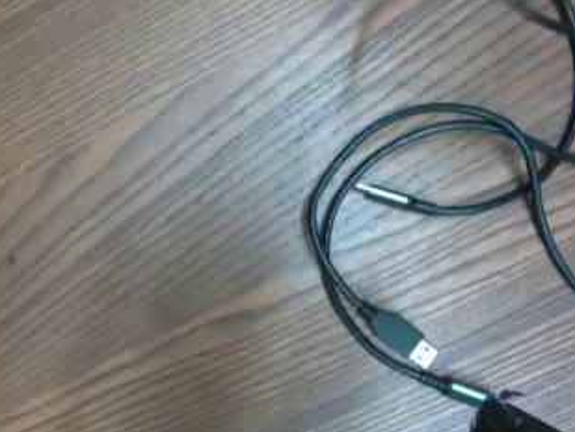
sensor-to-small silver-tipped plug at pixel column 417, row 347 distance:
340 mm
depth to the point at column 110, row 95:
342 mm
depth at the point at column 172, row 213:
341 mm
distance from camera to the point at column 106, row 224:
340 mm
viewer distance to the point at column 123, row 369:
338 mm
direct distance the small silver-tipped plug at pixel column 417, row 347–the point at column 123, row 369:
163 mm
